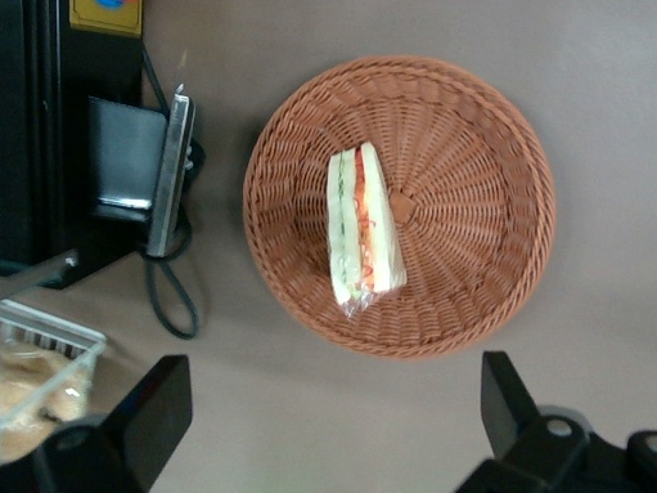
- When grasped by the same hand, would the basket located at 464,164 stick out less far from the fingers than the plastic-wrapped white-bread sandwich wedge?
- No
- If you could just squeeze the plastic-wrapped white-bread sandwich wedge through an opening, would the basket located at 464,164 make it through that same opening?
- No
